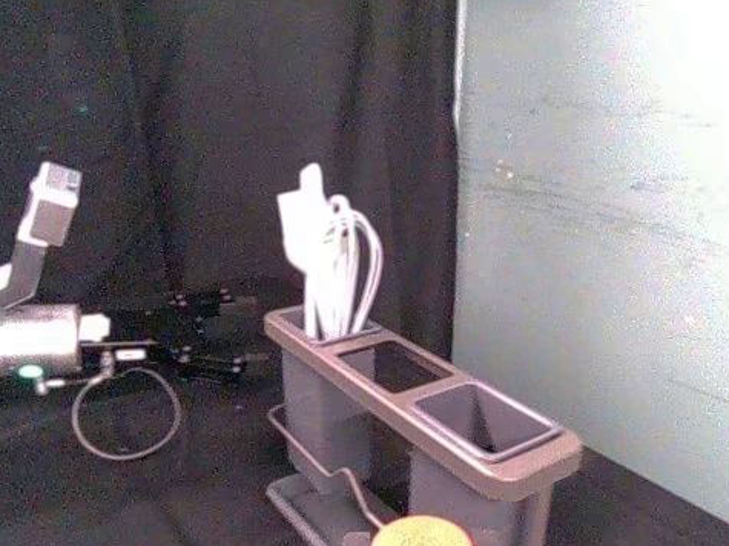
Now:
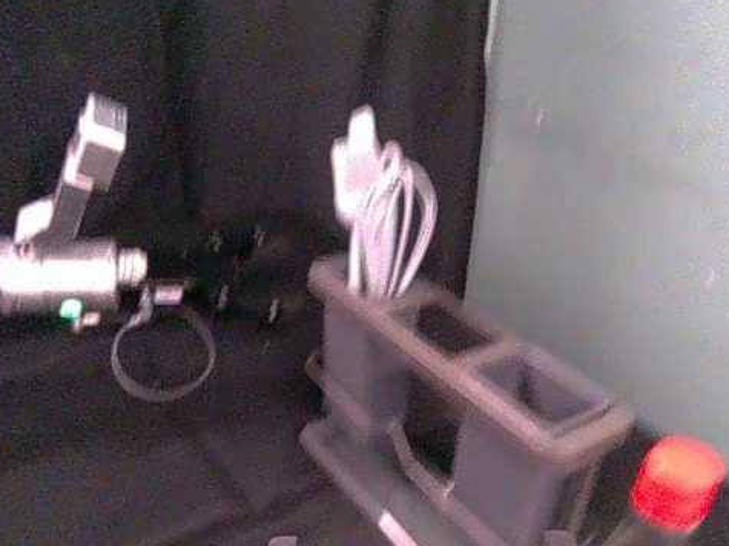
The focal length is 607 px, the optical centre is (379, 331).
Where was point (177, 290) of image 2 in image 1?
[139, 351]
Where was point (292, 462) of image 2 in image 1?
[258, 520]
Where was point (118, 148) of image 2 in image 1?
[70, 205]
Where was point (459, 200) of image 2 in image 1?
[440, 262]
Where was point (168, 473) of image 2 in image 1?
[128, 537]
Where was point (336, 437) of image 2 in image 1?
[305, 495]
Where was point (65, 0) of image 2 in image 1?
[48, 89]
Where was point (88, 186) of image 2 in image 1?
[42, 245]
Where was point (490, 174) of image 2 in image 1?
[467, 233]
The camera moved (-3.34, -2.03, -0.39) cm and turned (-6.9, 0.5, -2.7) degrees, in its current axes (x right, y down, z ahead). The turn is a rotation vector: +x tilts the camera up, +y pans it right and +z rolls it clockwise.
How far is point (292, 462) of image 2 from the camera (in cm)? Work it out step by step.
In image 1: (258, 520)
Lens distortion: small
With the camera's turn undone = (258, 520) rotated by (6.9, -0.5, 2.7) degrees = (249, 437)
Parallax in x = 249 - 292 = -43 px
Pixels from centre = 249 - 379 = -130 px
Depth = (focal length · move right - pixels from centre · move ahead) / parallax = (607 · (-3.34) - (-130) · (-0.39)) / (-43) = (-2027.38 - 50.7) / (-43) = -2078.08 / (-43) = 48.3 cm
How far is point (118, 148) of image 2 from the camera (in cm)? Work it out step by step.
In image 1: (70, 205)
Lens distortion: small
With the camera's turn undone = (70, 205) rotated by (6.9, -0.5, 2.7) degrees = (61, 110)
Parallax in x = 61 - 118 = -57 px
Pixels from centre = 61 - 379 = -318 px
Depth = (focal length · move right - pixels from centre · move ahead) / parallax = (607 · (-3.34) - (-318) · (-0.39)) / (-57) = (-2027.38 - 124.02) / (-57) = -2151.4 / (-57) = 37.7 cm
